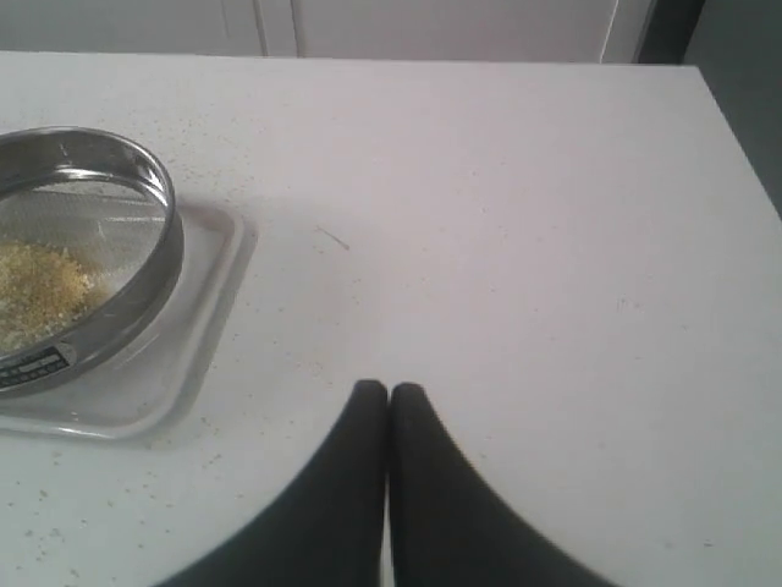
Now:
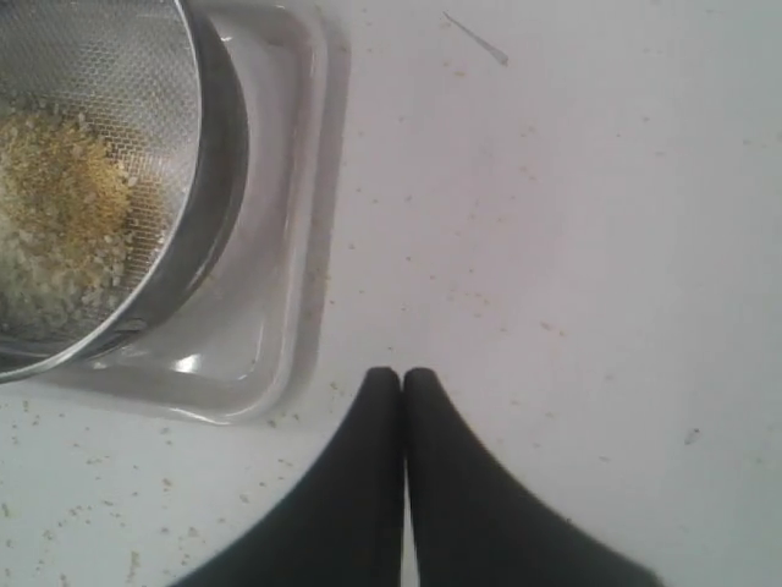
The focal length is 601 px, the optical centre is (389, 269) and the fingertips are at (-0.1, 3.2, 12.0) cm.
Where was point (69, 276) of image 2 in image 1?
[19, 337]
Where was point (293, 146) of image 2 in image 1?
[209, 278]
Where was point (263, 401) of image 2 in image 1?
[148, 419]
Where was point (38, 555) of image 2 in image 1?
out of view
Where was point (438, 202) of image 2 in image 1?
[301, 310]
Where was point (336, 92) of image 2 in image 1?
[245, 254]
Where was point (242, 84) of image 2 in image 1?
[184, 241]
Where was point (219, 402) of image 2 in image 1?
[112, 421]
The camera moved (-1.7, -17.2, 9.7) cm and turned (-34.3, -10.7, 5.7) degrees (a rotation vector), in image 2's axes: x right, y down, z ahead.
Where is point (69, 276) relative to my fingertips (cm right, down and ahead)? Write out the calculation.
Same point in image 1: (19, 337)
Lens distortion: small
Without the rotation = (19, 337) rotated by (34.3, 10.7, -5.7) degrees = (124, -3)
Disparity in y = -3 - 276 = -279 px
Pixels from centre = -3 - 269 = -272 px
Depth = (focal length · move down - pixels from centre · move ahead) / disparity = (601 · (-17.2) - (-272) · 9.7) / (-279) = (-10337.2 - (-2638.4)) / (-279) = -7698.8 / (-279) = 27.6 cm
Right of the camera ≈ -14.6 cm
Down from the camera ≈ 0.4 cm
From the fingertips = (right, down, depth) - fingertips = (-14.6, 0.4, 27.6) - (-0.1, 3.2, 12.0) = (-14.5, -2.8, 15.6) cm
Between the fingers? no
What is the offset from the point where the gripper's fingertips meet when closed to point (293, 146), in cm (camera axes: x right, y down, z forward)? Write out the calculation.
Same point in image 1: (209, 278)
Lens distortion: small
Without the rotation = (209, 278) rotated by (34.3, 10.7, -5.7) degrees = (290, -103)
Disparity in y = -103 - 146 = -249 px
Pixels from centre = -103 - 269 = -372 px
Depth = (focal length · move down - pixels from centre · move ahead) / disparity = (601 · (-17.2) - (-372) · 9.7) / (-249) = (-10337.2 - (-3608.4)) / (-249) = -6728.8 / (-249) = 27.0 cm
Right of the camera = (x - centre x) · depth / focal length = (293 - 389) · 27.0 / 601 = -4.3 cm
Down from the camera = (y - centre y) · depth / focal length = (146 - 269) · 27.0 / 601 = -5.5 cm
From the fingertips = (right, down, depth) - fingertips = (-4.3, -5.5, 27.0) - (-0.1, 3.2, 12.0) = (-4.2, -8.7, 15.0) cm
Between the fingers? no
